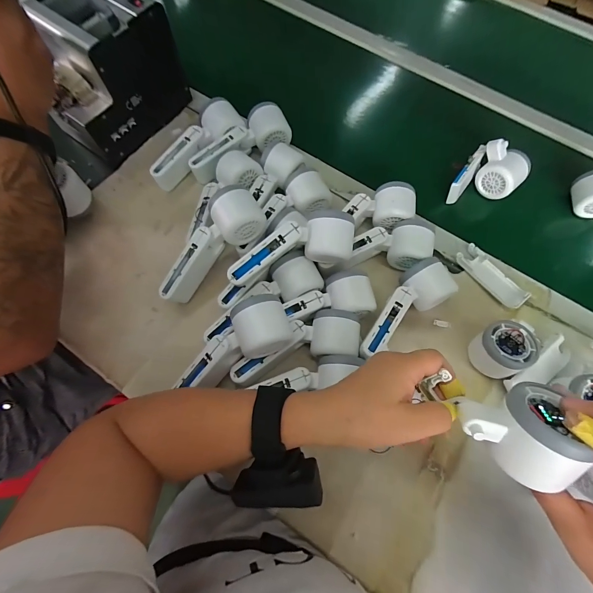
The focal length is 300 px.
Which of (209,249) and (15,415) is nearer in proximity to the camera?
(209,249)

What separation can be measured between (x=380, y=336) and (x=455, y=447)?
157 millimetres

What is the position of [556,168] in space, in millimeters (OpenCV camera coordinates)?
(447, -220, 518)

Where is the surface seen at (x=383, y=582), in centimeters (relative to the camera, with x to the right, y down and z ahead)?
(9.0, 29.8, 31.3)

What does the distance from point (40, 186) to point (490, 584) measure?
0.626 m

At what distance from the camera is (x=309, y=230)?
0.362 m

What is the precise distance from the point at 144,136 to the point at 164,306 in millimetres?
285

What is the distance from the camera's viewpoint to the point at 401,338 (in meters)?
0.410

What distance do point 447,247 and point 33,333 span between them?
52.2 cm

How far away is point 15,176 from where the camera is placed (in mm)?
303

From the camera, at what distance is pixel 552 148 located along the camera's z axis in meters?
0.532

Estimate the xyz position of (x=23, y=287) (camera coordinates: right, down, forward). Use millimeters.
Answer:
(-258, -8, 285)

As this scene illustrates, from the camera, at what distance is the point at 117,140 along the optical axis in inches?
17.39

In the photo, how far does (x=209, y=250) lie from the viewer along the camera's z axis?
38.1 centimetres

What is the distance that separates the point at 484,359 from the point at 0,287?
0.521 m

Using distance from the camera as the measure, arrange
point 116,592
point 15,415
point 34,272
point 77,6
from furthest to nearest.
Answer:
point 15,415, point 77,6, point 34,272, point 116,592

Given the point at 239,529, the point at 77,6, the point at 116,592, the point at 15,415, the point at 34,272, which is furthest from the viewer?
the point at 15,415

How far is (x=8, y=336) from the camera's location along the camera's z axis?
270 millimetres

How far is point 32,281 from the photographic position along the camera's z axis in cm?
29.6

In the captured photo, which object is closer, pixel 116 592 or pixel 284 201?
pixel 116 592

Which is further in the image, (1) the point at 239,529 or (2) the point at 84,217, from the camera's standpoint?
(2) the point at 84,217

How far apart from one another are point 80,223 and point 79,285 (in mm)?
83

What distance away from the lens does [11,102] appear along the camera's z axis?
0.278m
